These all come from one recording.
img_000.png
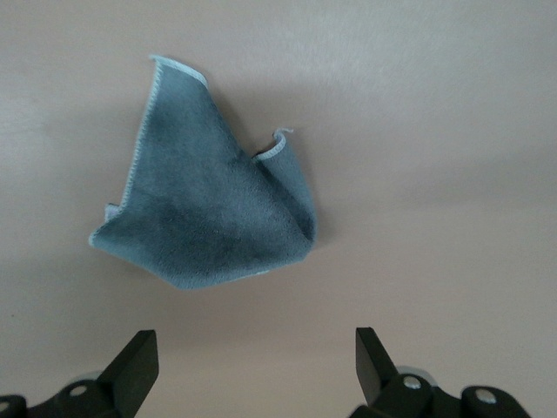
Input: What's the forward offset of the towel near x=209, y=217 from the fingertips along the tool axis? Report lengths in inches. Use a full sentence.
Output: The approach-axis offset between the TCP and the towel near x=209, y=217 is 5.9 in.
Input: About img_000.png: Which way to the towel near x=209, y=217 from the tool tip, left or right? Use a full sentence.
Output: Relative to the gripper, the towel near x=209, y=217 is on the left.
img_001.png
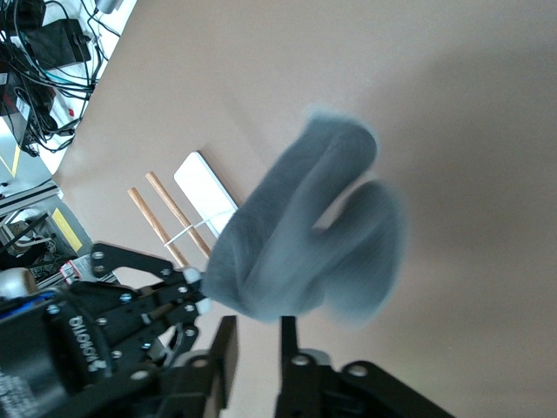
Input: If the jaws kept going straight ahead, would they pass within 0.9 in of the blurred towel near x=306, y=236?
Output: No
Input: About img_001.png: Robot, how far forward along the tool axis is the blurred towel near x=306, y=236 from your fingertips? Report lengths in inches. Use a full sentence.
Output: The blurred towel near x=306, y=236 lies ahead of the gripper tips, along the gripper axis, by 1.2 in.
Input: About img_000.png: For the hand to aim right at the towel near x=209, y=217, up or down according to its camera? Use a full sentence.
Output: The gripper, to aim squarely at the towel near x=209, y=217, must move in the image up.
